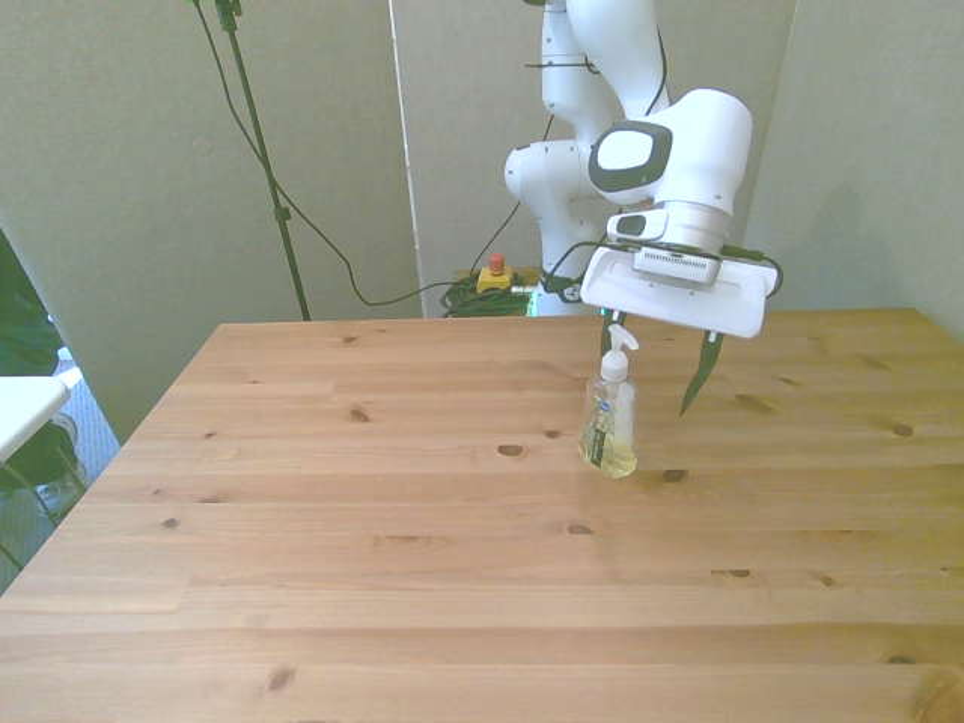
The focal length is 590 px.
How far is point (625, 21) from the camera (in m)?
0.72
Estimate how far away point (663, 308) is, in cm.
65.9
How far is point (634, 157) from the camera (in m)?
0.66
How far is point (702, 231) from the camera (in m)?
0.62
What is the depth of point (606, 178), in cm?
68.3
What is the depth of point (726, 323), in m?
0.64
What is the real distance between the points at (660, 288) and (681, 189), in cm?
10.7
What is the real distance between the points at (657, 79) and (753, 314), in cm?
35.5
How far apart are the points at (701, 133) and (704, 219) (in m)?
0.09
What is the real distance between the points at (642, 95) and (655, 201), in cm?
21.7
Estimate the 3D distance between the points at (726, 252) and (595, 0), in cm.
35.1
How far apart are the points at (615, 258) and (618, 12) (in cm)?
30.9
